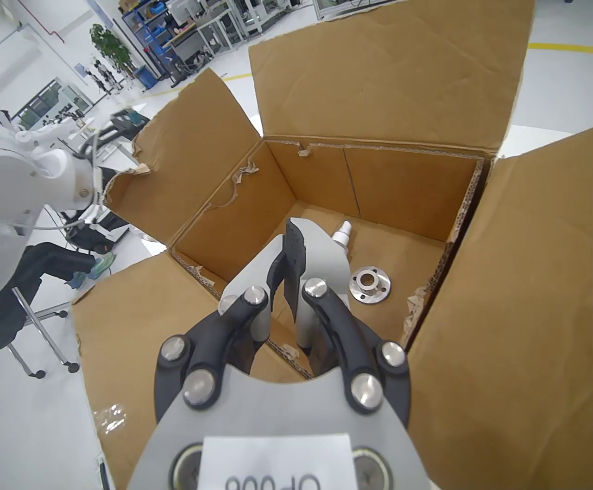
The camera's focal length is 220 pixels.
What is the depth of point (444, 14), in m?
0.155
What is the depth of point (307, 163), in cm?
34.5
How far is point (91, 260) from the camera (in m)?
1.720
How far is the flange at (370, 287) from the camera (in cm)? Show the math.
True size ~ 5.3 cm
Endpoints: (370, 266), (370, 304)
Size in pixels = 304 - 266 = 38 px
Depth = focal length * true size / size in pixels = 220 * 5.3 / 38 = 30.7 cm
